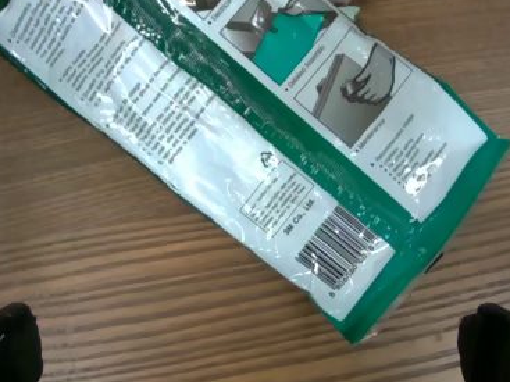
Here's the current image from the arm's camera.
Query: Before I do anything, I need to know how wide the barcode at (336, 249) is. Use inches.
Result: 1.4 inches
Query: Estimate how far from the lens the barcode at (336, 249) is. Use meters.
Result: 0.232 meters
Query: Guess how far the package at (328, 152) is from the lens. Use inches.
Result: 8.9 inches
